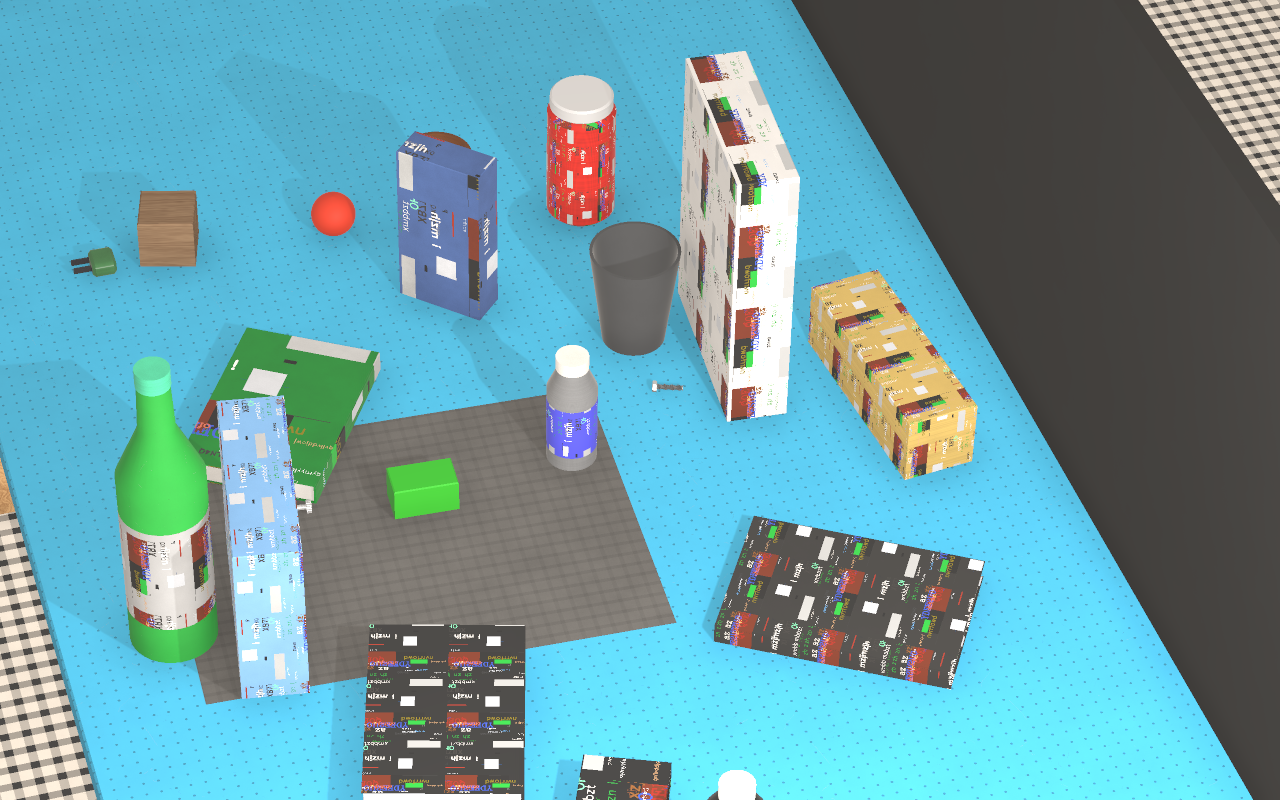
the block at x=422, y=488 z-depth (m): 3.5
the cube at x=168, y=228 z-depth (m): 3.7
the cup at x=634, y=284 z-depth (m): 3.6
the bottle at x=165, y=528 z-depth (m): 3.2
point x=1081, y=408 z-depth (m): 3.5
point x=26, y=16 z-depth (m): 4.0
